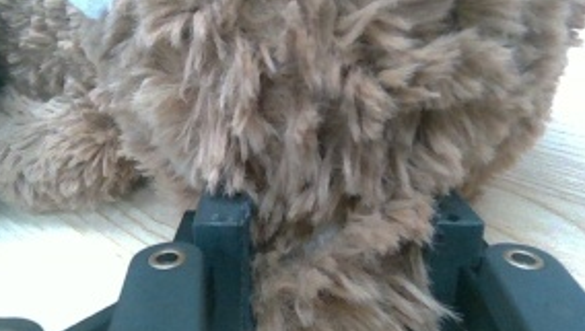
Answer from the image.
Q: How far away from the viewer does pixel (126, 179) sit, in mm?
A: 172
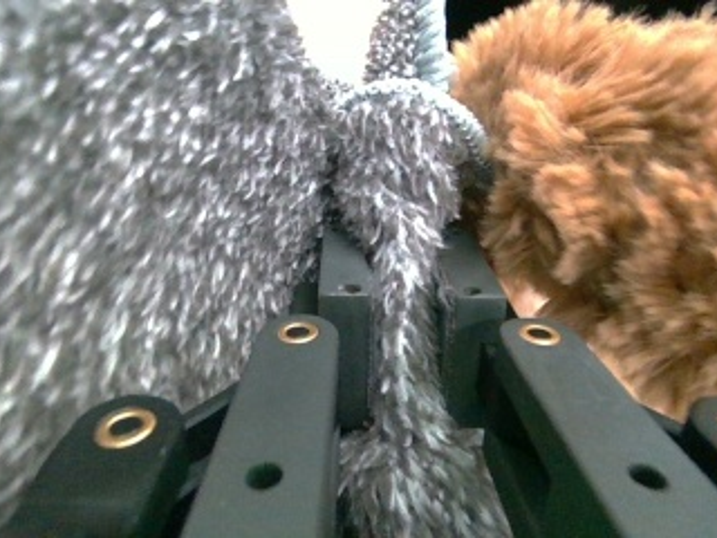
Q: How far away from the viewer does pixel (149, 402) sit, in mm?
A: 65
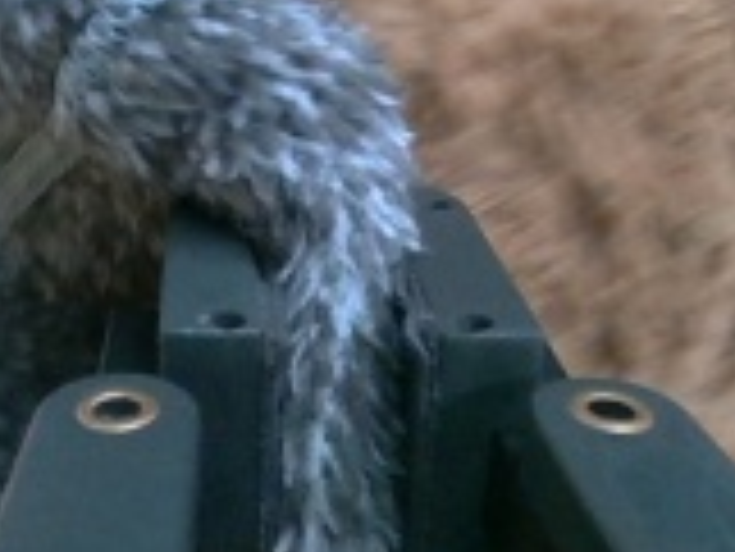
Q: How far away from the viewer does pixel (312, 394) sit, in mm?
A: 87
